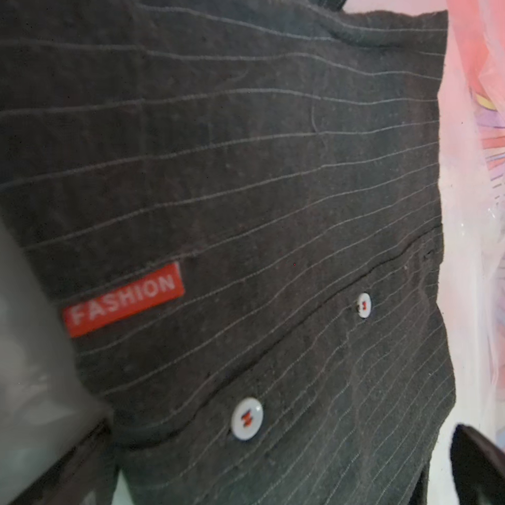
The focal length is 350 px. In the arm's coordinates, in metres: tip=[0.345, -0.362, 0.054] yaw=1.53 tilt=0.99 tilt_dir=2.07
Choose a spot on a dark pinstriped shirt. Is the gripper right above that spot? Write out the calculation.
Dark pinstriped shirt: pixel (187, 118)
Spot straight below the gripper: (214, 417)
Gap right in the image ≈ -0.013 m
Gap up in the image ≈ 0.086 m
Image right, in the arm's axes = (cos(yaw), sin(yaw)) = (cos(1.53), sin(1.53)) = (0.041, 0.999)
Image up, in the arm's axes = (-sin(yaw), cos(yaw)) = (-0.999, 0.041)
Move = gap right * image right + gap up * image up = -0.013 * (0.041, 0.999) + 0.086 * (-0.999, 0.041) = (-0.086, -0.009) m
New position = tip + move = (0.345, -0.362) + (-0.086, -0.009) = (0.259, -0.371) m
Length of the move = sqrt((-0.086)^2 + (-0.009)^2) = 0.086 m
Lined up (within 0.02 m)? 0.086 >= 0.02, so no
